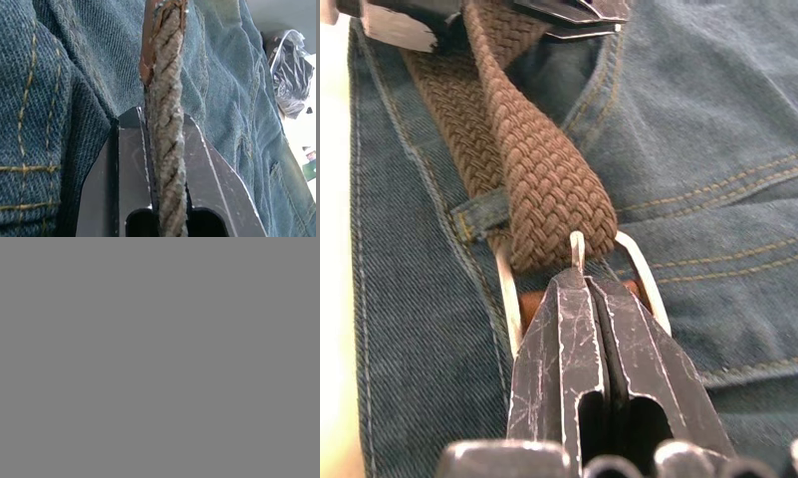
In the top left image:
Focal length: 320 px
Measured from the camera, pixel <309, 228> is 38.4 cm away.
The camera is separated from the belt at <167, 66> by 6.1 cm.
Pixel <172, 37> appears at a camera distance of 6.1 cm.
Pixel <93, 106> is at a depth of 8.8 cm.
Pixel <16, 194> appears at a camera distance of 6.5 cm.
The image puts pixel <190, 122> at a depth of 8.0 cm.
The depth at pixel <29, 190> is 6.7 cm.
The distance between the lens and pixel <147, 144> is 7.1 cm.
